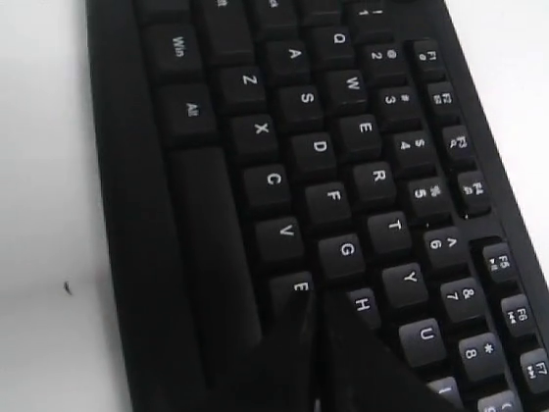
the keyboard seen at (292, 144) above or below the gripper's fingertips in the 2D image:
Above
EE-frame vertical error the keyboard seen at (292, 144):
Up 0.04m
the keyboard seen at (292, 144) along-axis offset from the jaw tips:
0.06m
